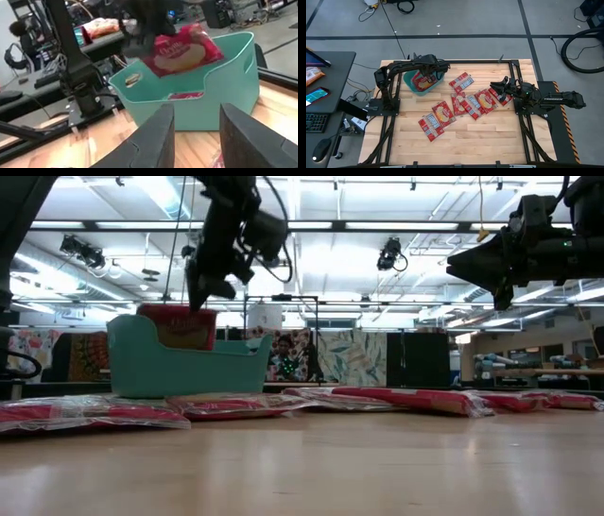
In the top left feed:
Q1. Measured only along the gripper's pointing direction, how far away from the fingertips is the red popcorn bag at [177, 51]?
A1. 416 mm in the pointing direction.

